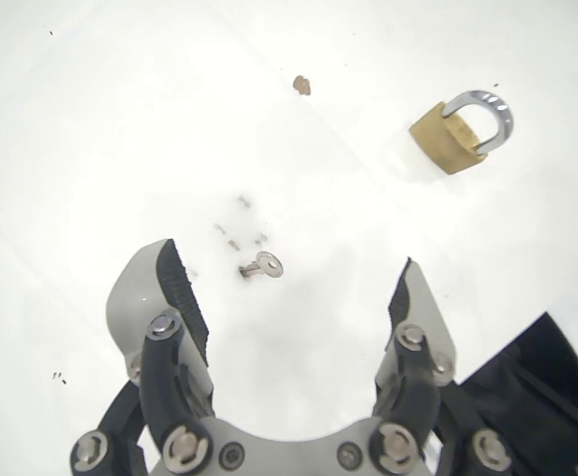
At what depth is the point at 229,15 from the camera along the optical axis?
0.632 feet

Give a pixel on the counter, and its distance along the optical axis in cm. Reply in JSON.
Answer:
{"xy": [123, 98], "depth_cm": 18.5}

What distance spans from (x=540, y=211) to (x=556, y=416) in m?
0.513

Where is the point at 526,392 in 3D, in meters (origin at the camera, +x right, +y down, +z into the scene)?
(0.473, 0.305, 0.485)

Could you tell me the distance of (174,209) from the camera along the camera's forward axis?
185 millimetres

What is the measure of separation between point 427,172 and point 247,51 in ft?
0.488

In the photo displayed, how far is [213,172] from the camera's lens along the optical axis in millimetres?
187

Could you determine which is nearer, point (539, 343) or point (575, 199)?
point (575, 199)

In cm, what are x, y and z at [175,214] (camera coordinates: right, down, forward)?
(-7.4, -1.5, 18.5)

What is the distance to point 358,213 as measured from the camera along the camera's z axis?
0.193 metres

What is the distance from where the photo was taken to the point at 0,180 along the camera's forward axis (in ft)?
0.585

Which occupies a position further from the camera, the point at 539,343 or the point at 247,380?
the point at 539,343

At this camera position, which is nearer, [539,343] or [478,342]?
[478,342]

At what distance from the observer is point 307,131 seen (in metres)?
0.193

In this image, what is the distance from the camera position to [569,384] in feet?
1.483

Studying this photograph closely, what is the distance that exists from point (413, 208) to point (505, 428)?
57.9 cm

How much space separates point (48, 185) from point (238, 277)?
0.448 ft

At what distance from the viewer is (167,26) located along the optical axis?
7.44 inches
